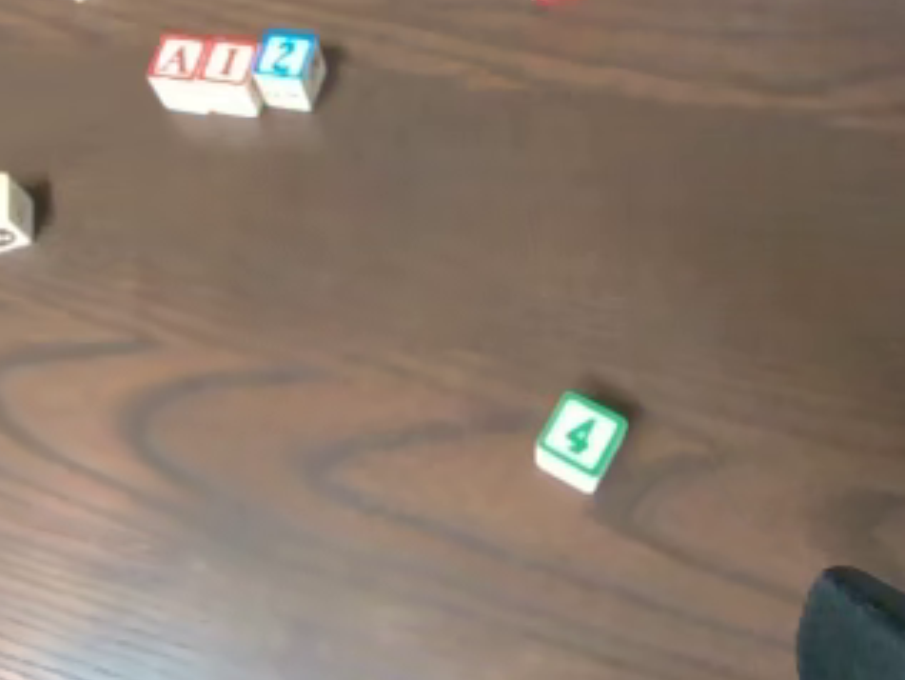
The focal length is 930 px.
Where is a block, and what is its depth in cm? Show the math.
Location: (586, 427)
Opposite edges: (558, 479), (599, 404)
Apparent span = sqrt((599 - 558)**2 + (479 - 404)**2) = 85 px
Actual span ~ 3.8 cm
Distance = focal length * actual span / apparent span = 930 * 3.8 / 85 = 41.6 cm
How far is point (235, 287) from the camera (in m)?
0.49
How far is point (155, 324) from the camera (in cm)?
49.0
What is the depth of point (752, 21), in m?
0.49
